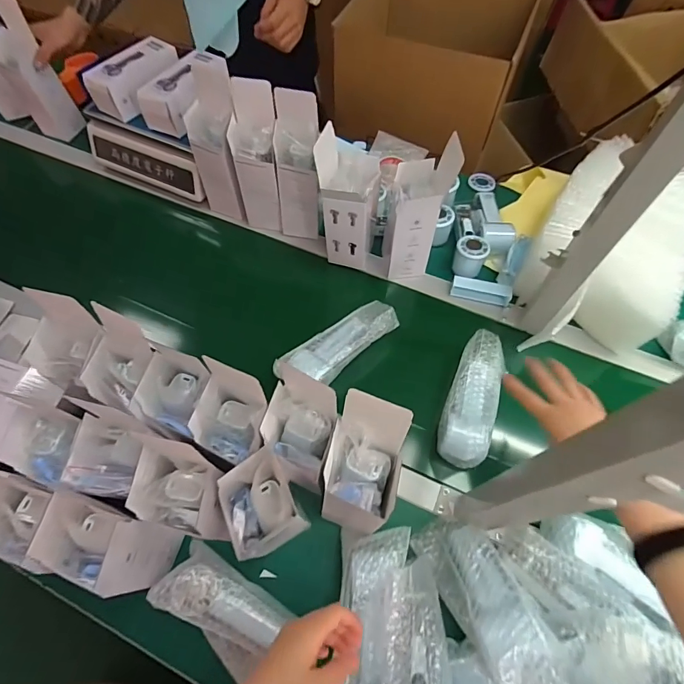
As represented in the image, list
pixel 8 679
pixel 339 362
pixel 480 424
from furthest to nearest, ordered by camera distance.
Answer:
pixel 8 679, pixel 339 362, pixel 480 424

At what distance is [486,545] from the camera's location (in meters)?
0.50

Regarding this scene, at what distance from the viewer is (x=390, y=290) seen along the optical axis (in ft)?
2.71

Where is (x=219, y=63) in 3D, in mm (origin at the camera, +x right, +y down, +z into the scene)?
(-233, -531, 776)

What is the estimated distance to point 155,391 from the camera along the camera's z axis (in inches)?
18.54

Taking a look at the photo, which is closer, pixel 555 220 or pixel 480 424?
pixel 480 424

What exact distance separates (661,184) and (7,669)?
225.3 cm

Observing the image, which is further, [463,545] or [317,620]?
[463,545]

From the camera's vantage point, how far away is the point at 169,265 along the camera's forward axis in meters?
1.08

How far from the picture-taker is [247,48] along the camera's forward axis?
0.81 meters

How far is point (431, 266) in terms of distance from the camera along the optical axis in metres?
0.84

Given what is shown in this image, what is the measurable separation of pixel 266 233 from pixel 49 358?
448mm

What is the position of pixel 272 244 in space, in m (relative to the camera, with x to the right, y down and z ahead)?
(-0.142, -0.199, 0.833)

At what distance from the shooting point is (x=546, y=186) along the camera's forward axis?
82.6 centimetres

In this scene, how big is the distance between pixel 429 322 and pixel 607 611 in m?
0.51

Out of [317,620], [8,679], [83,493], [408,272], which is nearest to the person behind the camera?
[317,620]

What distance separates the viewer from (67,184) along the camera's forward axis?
1.07 m

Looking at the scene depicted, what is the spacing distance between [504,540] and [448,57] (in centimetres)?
92.2

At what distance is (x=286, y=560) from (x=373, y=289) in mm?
509

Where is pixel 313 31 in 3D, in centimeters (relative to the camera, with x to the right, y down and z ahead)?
(-6.7, -74.2, 97.4)

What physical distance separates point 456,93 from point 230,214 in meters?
0.56

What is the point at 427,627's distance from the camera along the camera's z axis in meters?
0.47

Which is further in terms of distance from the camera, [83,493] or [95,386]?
[95,386]
